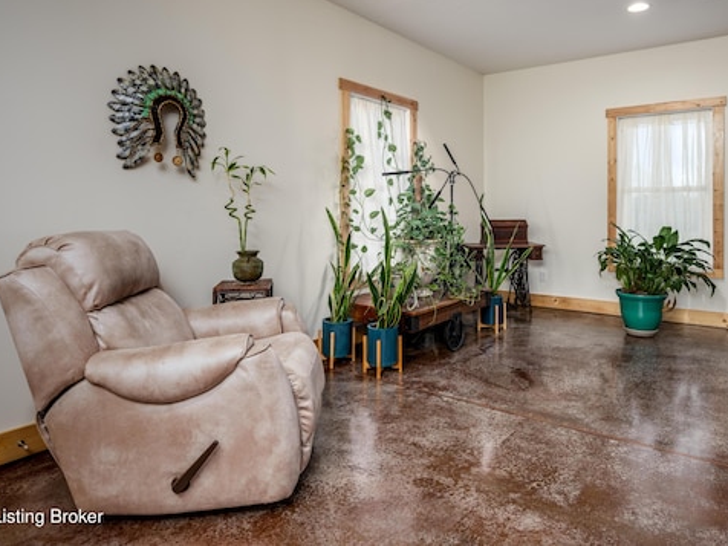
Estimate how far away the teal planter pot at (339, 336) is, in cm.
368.2
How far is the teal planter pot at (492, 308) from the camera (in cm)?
473.4
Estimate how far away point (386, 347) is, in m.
3.485
